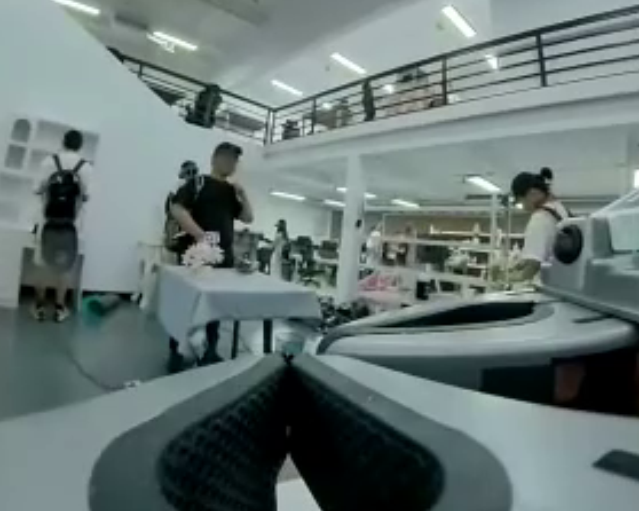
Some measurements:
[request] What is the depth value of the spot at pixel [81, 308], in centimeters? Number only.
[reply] 319.8
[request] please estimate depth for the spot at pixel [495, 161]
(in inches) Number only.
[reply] 190.1
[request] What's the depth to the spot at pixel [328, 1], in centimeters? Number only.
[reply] 573.1
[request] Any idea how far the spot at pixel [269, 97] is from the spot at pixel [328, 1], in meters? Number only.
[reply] 4.736
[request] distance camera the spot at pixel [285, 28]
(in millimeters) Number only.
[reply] 6737
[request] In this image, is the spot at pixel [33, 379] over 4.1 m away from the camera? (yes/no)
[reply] No.
